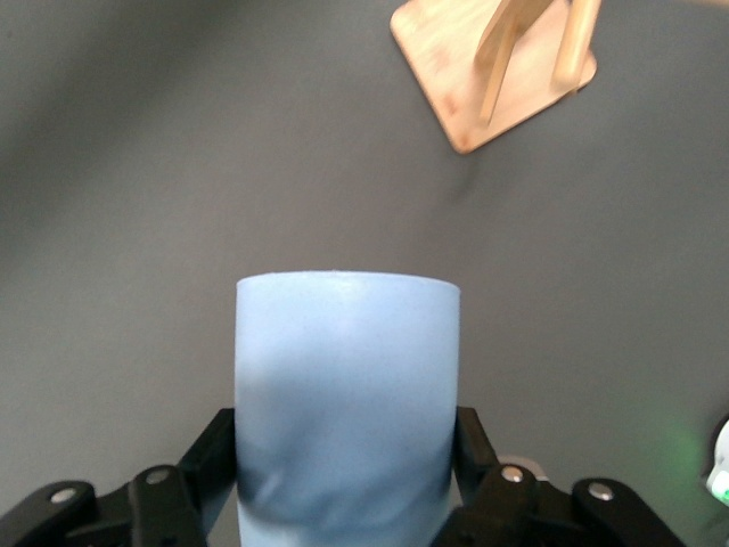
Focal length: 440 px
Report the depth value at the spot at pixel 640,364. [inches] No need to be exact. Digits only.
21
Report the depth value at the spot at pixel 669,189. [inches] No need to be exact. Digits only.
19
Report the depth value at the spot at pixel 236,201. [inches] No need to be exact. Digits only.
21
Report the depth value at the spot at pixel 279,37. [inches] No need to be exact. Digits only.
19
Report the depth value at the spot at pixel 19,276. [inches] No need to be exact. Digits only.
23
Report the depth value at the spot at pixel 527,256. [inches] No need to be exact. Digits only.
20
